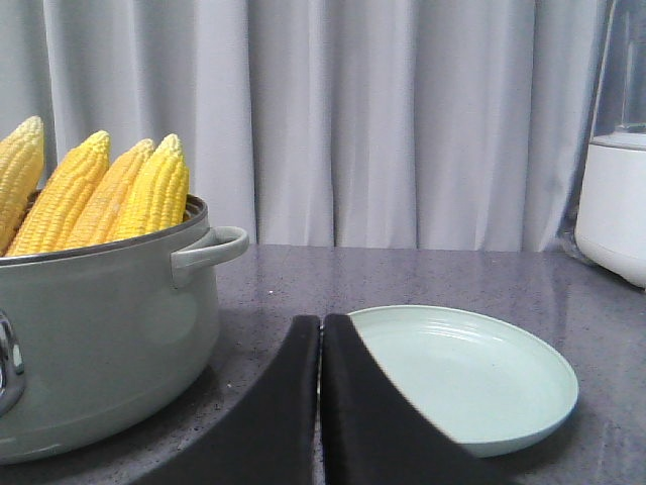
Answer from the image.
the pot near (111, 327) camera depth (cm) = 29
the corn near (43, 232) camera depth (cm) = 39
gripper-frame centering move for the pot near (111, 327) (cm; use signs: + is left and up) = [+12, -9]
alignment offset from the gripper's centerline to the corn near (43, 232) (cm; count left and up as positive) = [+22, -7]
